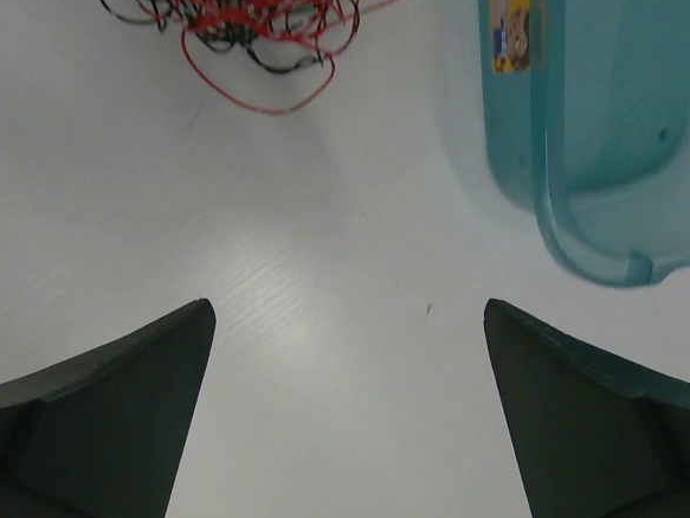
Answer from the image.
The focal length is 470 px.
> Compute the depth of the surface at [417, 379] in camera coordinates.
Along the camera's viewing axis, the surface at [417, 379] is 32.7 centimeters out.
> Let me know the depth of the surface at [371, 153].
The z-distance from the camera to the surface at [371, 153] is 27.6 centimeters.
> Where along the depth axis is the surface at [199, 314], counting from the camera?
Seen from the camera, the surface at [199, 314] lies at a depth of 13.8 centimeters.
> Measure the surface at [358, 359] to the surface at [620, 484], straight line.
The Euclidean distance from the surface at [358, 359] to the surface at [620, 484] measures 23.8 centimeters.
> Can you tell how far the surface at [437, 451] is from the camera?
Relative to the camera, the surface at [437, 451] sits at a depth of 35.1 centimeters.
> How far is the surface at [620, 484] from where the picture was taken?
The distance between the lens and the surface at [620, 484] is 7.4 centimeters.
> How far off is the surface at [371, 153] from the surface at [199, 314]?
The surface at [371, 153] lies at a distance from the surface at [199, 314] of about 16.9 centimeters.
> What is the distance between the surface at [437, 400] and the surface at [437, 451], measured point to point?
The distance separating the surface at [437, 400] and the surface at [437, 451] is roughly 4.5 centimeters.
